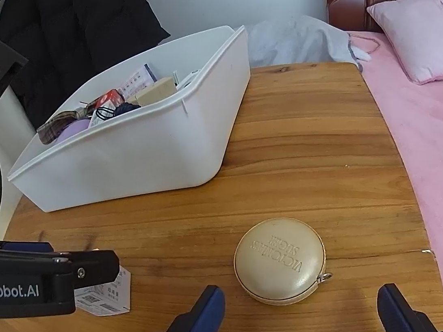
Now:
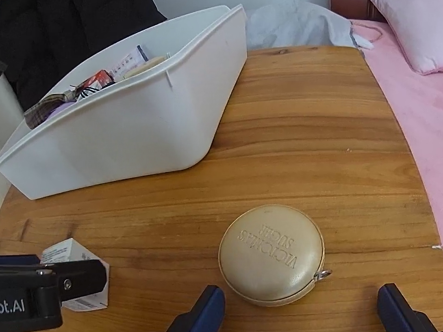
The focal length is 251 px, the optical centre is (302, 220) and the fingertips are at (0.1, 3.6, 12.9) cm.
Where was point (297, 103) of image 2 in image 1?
[298, 122]
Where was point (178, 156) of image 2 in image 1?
[191, 174]
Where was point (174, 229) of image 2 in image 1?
[192, 240]
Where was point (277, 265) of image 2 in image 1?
[285, 269]
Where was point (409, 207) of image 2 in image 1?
[401, 216]
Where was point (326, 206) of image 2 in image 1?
[326, 218]
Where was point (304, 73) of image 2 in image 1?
[304, 91]
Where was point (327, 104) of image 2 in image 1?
[326, 122]
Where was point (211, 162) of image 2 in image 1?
[221, 179]
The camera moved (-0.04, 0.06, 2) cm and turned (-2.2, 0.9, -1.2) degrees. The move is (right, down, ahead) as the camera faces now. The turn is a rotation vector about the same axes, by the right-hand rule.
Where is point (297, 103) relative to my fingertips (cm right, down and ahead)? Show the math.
Match in image 1: (298, 122)
Lens distortion: too large to triangulate
Depth ~ 21.1 cm
Right of the camera ~ -0.5 cm
Down from the camera ~ -10.7 cm
Offset = (right, down, depth) - fingertips = (-0.5, -10.7, 21.1) - (0.1, 3.6, 12.9) = (-0.6, -14.3, 8.2) cm
Between the fingers? no
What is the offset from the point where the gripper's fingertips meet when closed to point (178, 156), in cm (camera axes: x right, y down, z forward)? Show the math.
Match in image 1: (191, 174)
Lens distortion: too large to triangulate
Depth ~ 15.4 cm
Right of the camera ~ -8.6 cm
Down from the camera ~ -4.4 cm
Offset = (right, down, depth) - fingertips = (-8.6, -4.4, 15.4) - (0.1, 3.6, 12.9) = (-8.7, -8.0, 2.5) cm
Between the fingers? no
